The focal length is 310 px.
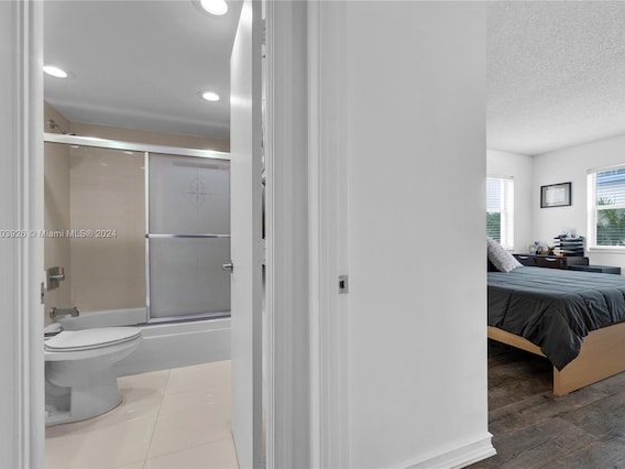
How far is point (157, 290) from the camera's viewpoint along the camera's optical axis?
3.27 m

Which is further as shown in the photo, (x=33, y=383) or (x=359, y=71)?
(x=359, y=71)

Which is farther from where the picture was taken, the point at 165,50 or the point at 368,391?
the point at 165,50

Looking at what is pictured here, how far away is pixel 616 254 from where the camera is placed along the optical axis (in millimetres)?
4155

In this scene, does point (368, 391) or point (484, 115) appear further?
point (484, 115)

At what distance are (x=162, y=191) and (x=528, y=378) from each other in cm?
368

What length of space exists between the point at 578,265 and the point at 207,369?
4970 millimetres

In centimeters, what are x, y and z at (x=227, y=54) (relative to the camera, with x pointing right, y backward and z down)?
(-57, -213, -122)

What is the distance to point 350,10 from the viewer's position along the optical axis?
1.16m

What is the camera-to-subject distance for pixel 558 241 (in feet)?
15.2

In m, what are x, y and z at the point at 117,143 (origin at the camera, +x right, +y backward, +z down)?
(-1.76, -2.90, -0.82)

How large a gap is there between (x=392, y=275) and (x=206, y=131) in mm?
2994

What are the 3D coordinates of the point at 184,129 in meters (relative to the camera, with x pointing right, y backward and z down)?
(-1.38, -3.43, -1.14)

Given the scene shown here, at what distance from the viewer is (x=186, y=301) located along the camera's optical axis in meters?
3.34

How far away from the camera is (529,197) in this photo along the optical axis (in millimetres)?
5183

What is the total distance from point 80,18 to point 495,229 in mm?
5499

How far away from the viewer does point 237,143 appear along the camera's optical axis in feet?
5.13

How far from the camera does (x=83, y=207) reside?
3167 mm

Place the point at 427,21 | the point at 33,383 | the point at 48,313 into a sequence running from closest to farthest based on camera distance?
the point at 33,383
the point at 427,21
the point at 48,313

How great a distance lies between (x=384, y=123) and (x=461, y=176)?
1.53ft

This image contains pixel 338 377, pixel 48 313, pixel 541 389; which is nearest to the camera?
pixel 338 377

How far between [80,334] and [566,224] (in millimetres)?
6141

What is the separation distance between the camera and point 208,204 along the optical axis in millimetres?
3509
